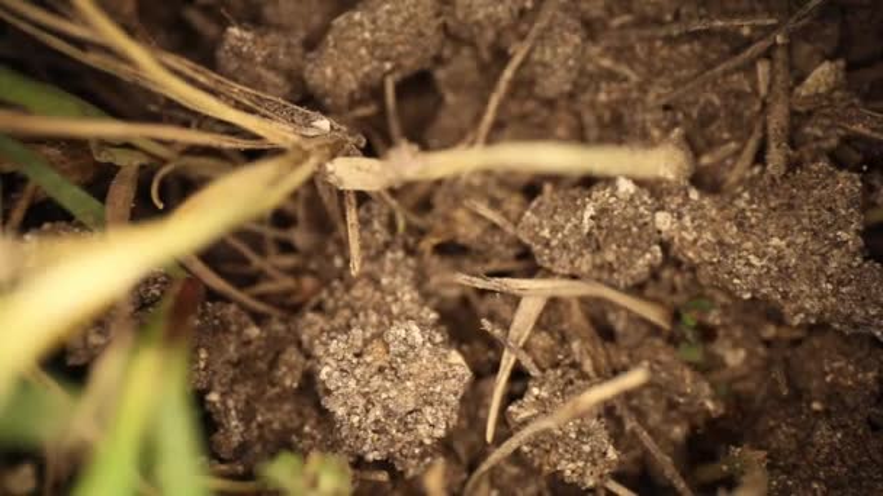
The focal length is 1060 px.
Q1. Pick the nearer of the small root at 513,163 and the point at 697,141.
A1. The small root at 513,163.

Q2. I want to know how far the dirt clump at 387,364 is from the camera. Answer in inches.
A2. 5.0 in.

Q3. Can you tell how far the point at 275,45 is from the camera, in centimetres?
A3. 13.7 cm.

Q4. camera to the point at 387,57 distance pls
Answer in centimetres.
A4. 13.7 cm.

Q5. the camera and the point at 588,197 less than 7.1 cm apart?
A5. No.

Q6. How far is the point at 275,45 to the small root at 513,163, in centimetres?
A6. 5.2 cm.

